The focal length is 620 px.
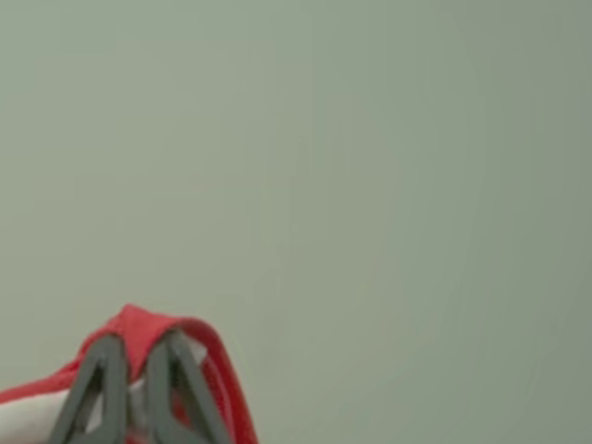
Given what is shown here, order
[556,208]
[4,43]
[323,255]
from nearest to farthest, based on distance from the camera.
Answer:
1. [4,43]
2. [323,255]
3. [556,208]

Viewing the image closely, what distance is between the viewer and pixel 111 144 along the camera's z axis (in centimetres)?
55.2

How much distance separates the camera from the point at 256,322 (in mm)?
590

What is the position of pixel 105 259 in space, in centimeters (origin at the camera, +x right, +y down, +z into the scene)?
(-16.9, 3.2, 55.2)

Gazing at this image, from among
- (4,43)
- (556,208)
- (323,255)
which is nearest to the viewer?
(4,43)

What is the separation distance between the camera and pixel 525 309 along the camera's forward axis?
2.156 feet

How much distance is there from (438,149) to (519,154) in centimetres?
7.4

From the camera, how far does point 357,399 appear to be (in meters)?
0.617

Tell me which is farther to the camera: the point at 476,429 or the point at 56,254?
the point at 476,429

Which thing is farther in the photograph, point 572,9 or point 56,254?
point 572,9

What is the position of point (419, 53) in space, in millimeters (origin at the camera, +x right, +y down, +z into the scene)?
(102, -145, 621)

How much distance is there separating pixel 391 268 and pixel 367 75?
0.174 meters

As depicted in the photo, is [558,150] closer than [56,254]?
No

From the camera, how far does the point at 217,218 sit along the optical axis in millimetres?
579

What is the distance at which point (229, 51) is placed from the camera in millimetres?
577

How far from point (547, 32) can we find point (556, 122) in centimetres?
8.0

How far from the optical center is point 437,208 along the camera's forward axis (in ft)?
2.070

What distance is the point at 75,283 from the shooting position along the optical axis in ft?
1.790

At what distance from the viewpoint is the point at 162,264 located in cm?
56.6

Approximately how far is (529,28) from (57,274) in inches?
18.60

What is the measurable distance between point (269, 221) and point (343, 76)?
5.57 inches

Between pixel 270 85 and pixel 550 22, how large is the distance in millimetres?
253

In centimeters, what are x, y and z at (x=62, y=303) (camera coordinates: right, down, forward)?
(-20.9, 7.2, 54.2)
